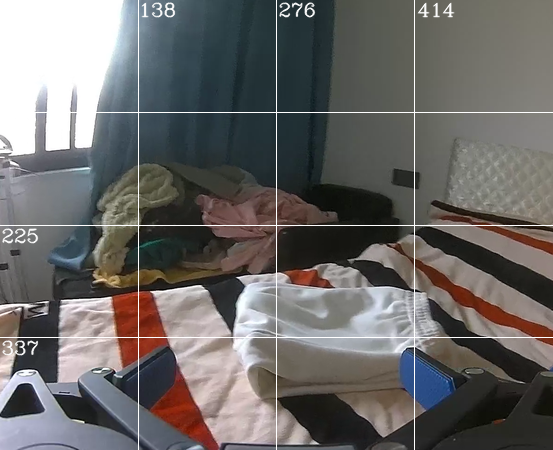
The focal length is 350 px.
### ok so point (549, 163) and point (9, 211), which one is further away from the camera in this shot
point (9, 211)

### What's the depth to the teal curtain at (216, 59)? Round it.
1.9 metres

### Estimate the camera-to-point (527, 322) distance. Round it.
0.7 metres

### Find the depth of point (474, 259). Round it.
1.0 metres

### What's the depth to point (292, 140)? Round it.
2.2 metres

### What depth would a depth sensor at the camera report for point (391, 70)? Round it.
1.8 metres

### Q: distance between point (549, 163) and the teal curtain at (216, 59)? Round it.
1.8 metres

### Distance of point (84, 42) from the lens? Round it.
1.6 metres

